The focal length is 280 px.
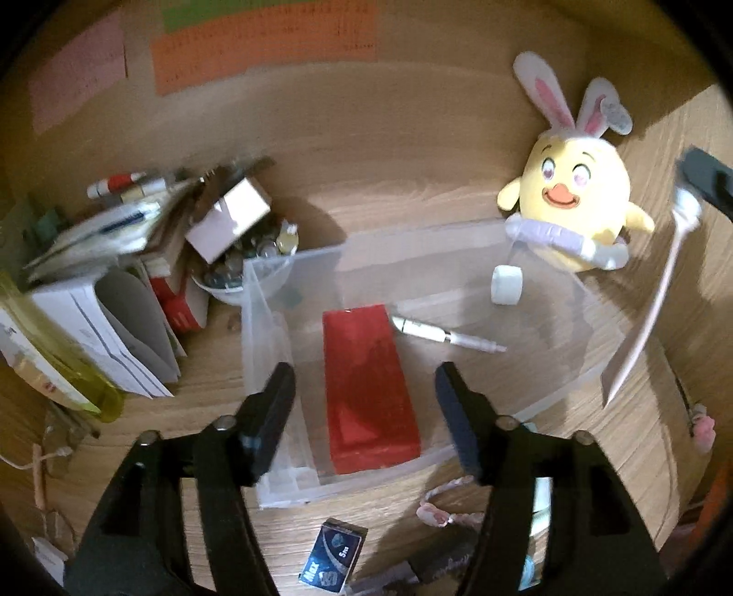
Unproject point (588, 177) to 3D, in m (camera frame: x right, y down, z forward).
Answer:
(0.239, -0.128, 0.211)

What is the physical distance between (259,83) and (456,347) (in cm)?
29.7

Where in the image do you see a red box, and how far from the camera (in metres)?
[366, 389], 0.184 metres

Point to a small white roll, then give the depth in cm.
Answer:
(505, 284), 24.5 cm

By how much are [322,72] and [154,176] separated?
0.187 metres

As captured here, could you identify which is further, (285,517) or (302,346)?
(302,346)

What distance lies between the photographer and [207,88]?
171mm

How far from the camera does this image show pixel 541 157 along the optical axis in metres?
0.259

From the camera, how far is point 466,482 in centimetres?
15.7

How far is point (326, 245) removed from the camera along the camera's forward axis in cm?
33.4

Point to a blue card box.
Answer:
[334, 556]

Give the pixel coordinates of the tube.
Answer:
(642, 330)

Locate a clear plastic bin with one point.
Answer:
[270,349]

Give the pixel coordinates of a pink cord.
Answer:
(432, 514)

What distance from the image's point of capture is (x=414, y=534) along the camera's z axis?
134 millimetres

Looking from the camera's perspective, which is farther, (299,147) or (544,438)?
(299,147)

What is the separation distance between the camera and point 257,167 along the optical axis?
0.682ft

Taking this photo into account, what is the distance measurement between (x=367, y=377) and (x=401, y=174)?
22.6 centimetres

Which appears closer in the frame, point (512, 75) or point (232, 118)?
point (232, 118)

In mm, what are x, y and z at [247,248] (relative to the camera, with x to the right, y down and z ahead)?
(-104, -43, 232)

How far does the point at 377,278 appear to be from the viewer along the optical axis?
239mm

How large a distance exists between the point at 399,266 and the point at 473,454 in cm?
18.5

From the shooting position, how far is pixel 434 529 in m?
0.135
